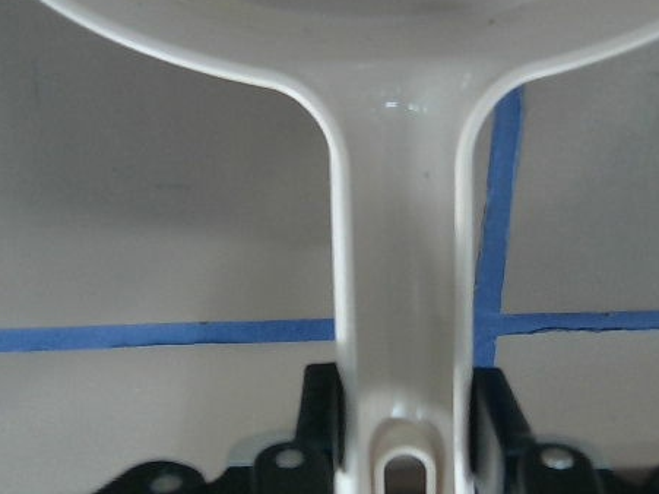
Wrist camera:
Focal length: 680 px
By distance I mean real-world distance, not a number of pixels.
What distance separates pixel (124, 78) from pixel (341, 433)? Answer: Best guess: 13.4 centimeters.
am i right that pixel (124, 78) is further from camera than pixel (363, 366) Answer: yes
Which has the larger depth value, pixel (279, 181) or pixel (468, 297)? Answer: The more distant is pixel (279, 181).
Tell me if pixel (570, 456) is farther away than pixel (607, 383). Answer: no
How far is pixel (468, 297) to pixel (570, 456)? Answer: About 4.8 centimeters, straight-line.
